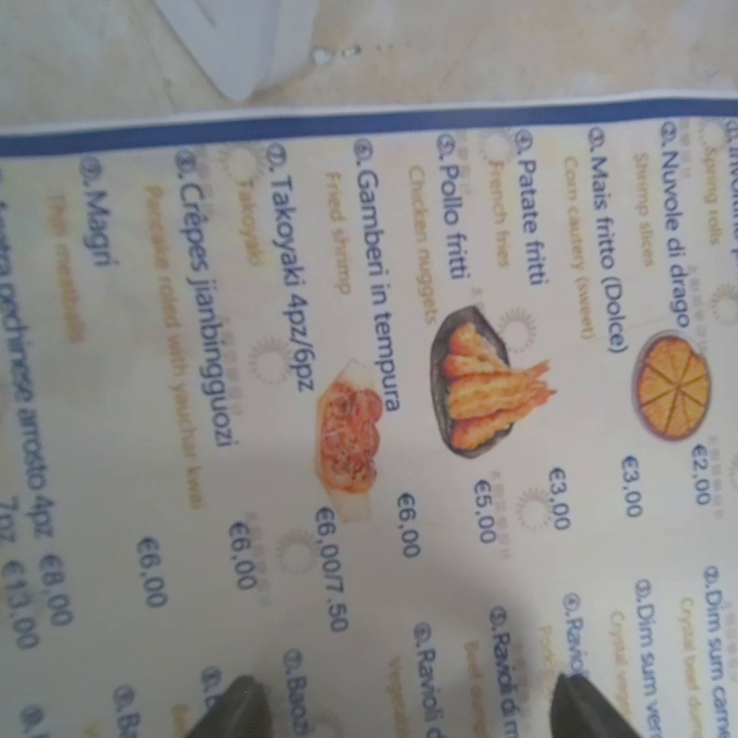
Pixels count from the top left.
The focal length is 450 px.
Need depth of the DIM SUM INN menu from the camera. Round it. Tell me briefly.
Estimated at 9 centimeters.
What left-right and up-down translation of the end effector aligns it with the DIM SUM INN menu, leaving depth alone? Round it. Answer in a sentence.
Slide 0 centimeters to the right and 5 centimeters up.
